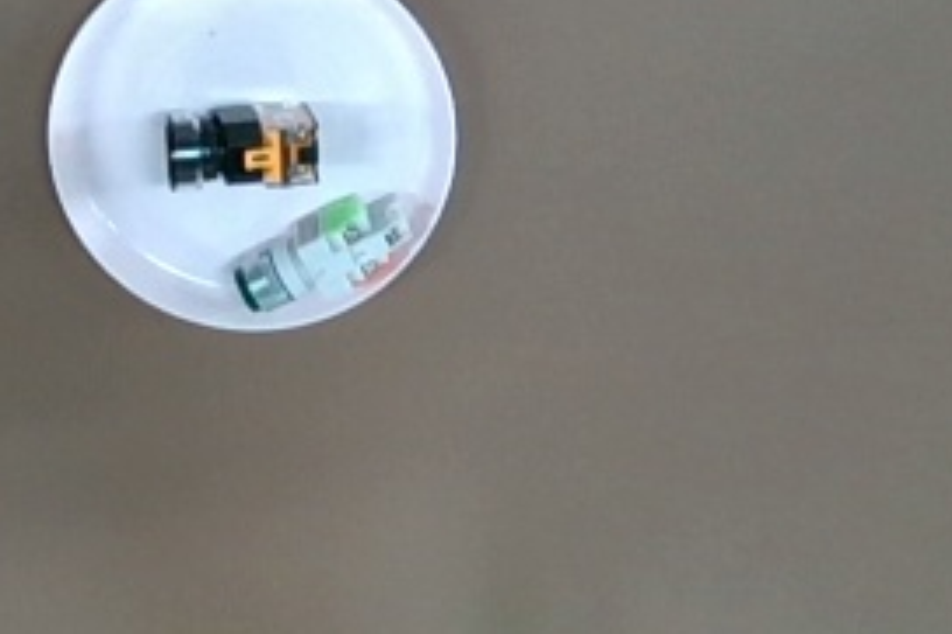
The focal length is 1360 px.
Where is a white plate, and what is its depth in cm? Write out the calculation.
Position in the image: (239, 19)
Opposite edges: (50, 136), (453, 136)
Size in the image = 453 - 50 = 403 px
Physical size ≈ 18.3 cm
Distance from the camera = focal length × physical size / size in the image = 1360 × 18.3 / 403 = 61.8 cm
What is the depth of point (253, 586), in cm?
72.0
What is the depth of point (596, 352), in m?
0.671
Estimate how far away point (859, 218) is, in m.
0.645
